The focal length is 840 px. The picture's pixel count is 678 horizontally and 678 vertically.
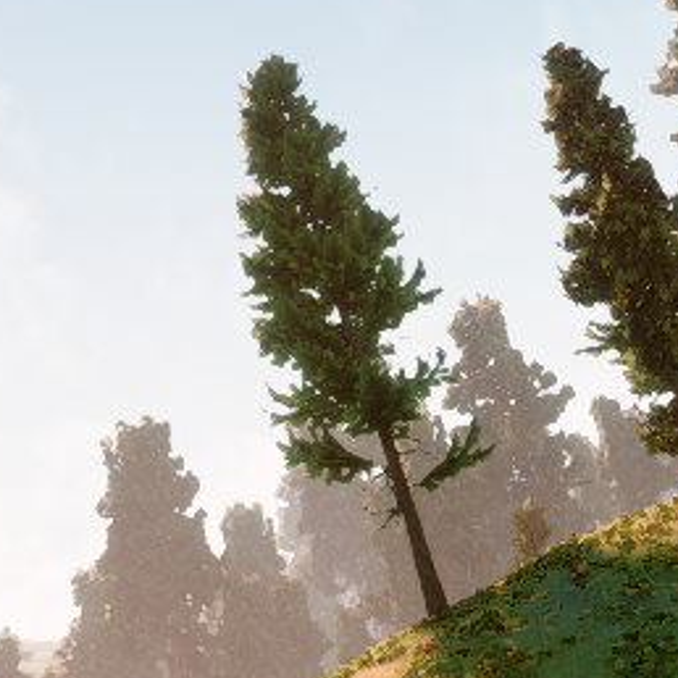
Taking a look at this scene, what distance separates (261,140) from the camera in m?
23.9

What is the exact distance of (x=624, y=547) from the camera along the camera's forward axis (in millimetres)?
17892

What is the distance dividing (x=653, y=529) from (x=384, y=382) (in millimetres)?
6942

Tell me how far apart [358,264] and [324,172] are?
458cm

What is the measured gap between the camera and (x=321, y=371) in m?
20.4

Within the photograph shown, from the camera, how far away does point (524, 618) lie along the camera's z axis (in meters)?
16.7

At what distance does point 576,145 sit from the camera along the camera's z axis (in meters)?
26.6

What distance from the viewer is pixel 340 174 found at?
23.3 m

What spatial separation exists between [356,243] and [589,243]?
8.33m

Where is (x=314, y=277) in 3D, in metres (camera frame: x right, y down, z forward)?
(-0.51, -1.72, 22.76)

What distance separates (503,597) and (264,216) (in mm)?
11666

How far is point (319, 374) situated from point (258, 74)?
1037cm

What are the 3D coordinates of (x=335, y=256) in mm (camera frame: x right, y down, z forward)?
(26, -2191, 21836)

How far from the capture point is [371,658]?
60.7 feet

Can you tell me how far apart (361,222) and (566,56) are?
454 inches

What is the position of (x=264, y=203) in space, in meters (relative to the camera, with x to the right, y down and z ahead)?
(-1.85, -3.73, 23.19)

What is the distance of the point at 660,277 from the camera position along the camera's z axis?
82.3 feet

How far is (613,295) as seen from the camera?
2638 centimetres
